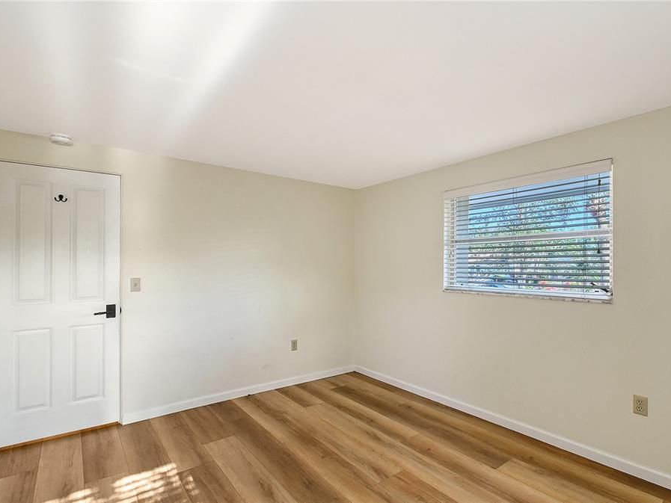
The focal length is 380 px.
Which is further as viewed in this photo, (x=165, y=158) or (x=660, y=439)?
(x=165, y=158)

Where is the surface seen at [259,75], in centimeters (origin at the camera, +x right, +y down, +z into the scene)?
(-39, -90, 194)

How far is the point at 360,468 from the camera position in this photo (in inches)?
98.8

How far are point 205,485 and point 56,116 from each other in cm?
257

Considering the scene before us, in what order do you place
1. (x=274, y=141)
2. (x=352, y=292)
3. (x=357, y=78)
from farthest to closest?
(x=352, y=292) > (x=274, y=141) > (x=357, y=78)

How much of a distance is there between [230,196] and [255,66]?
2.12 meters

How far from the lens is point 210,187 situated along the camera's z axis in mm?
3714

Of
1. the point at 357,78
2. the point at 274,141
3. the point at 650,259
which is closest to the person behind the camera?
the point at 357,78

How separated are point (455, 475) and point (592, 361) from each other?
48.9 inches

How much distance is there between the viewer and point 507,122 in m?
2.55

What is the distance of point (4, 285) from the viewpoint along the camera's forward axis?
2801 millimetres

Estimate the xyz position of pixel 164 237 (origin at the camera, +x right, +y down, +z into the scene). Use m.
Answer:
(-1.55, -0.13, 3.46)

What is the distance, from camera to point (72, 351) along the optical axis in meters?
3.03

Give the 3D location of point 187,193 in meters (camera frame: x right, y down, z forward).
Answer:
(-1.40, -0.54, 3.58)

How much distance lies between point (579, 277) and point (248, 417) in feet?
9.56

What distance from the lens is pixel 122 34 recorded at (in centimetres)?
160

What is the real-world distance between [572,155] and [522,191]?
458 mm

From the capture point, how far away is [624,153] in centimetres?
246

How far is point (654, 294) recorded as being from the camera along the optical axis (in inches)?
91.4

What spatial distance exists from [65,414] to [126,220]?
1.61 m

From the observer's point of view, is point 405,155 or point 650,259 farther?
point 405,155

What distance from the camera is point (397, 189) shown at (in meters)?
4.23

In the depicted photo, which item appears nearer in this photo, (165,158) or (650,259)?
(650,259)
